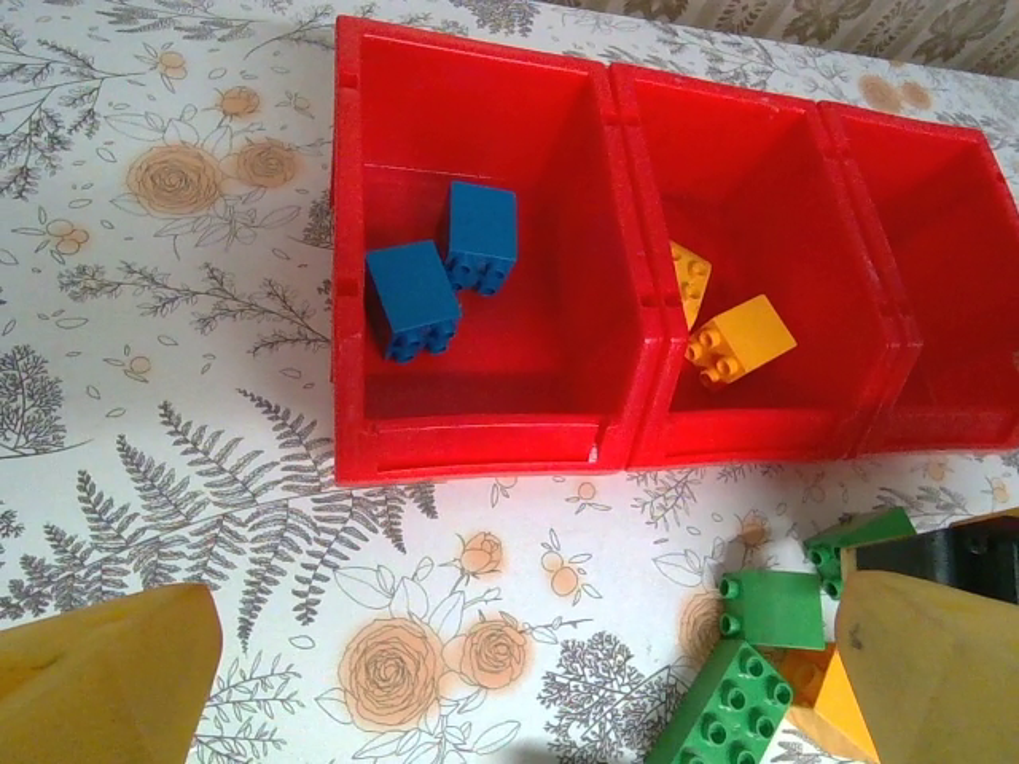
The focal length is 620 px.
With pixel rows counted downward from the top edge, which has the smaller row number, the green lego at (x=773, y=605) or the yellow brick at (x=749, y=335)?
the yellow brick
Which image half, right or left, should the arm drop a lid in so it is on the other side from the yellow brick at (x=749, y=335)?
left
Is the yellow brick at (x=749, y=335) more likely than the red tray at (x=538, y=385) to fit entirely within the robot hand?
yes
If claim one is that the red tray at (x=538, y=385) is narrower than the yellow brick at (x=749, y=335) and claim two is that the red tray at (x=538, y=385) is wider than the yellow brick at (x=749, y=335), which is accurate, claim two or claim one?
claim two
